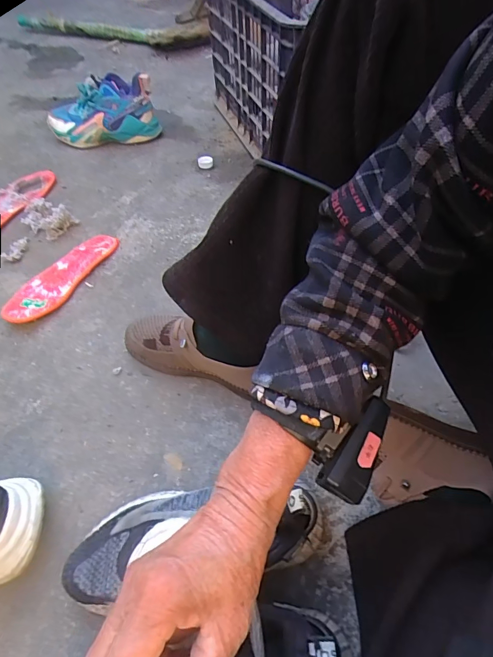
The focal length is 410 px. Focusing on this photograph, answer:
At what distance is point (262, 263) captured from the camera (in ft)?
1.200

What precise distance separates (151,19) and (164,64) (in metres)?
0.605

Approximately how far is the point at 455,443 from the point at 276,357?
0.760ft

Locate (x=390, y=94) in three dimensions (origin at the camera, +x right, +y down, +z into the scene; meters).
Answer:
(0.091, -0.147, 0.255)

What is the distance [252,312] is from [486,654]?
28.5 centimetres

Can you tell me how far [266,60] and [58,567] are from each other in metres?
0.738

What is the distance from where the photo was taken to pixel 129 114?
2.744 ft

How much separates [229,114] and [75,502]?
2.766ft

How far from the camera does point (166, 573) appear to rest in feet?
0.671

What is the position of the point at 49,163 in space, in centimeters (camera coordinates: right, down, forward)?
(-40.8, -34.3, 84.2)

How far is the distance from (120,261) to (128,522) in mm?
412

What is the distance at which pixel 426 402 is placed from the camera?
0.492m

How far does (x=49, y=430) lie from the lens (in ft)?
1.554

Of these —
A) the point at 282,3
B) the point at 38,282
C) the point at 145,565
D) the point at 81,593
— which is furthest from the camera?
the point at 282,3

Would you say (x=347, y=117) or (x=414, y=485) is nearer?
(x=347, y=117)

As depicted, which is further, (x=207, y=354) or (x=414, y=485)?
(x=207, y=354)

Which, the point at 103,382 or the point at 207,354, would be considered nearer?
the point at 207,354

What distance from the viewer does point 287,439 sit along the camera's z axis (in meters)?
0.246

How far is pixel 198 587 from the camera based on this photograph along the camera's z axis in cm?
20.6

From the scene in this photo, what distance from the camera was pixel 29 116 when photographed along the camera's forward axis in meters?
0.968

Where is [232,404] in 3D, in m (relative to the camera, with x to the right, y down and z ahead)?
(-0.017, 0.092, 0.494)

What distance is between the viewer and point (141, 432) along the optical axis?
0.472m

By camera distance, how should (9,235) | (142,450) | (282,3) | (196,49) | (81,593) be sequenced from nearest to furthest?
(81,593) → (142,450) → (9,235) → (282,3) → (196,49)
